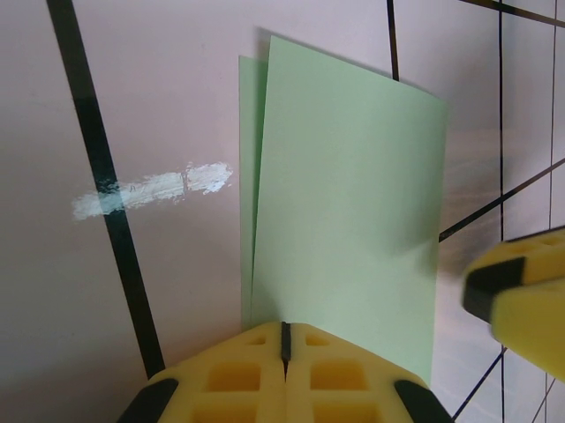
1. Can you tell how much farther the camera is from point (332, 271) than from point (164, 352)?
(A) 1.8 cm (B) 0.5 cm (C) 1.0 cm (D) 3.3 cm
D
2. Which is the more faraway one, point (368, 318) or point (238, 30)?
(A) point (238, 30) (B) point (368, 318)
B
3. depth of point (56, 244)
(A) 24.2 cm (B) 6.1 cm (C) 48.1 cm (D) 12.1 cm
B
